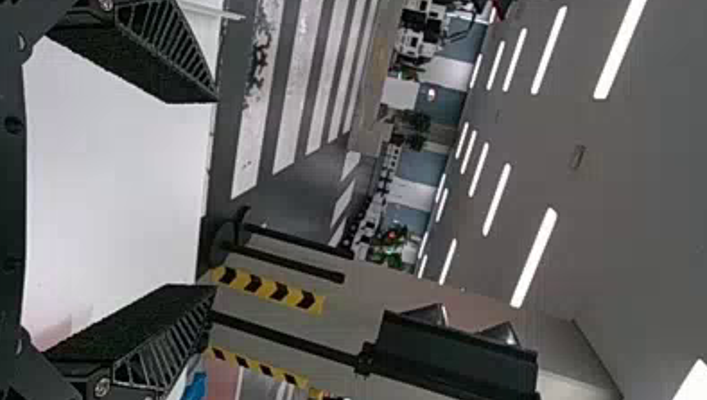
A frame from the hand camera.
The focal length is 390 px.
The scene depth at pixel 689,357 is 1.96 m.
The depth of pixel 445,327 is 1.80 m.
In the depth comparison of pixel 463,293 and pixel 334,329, the closer one is pixel 334,329.
The estimated depth of pixel 187,207 from the camera is 0.67 m.
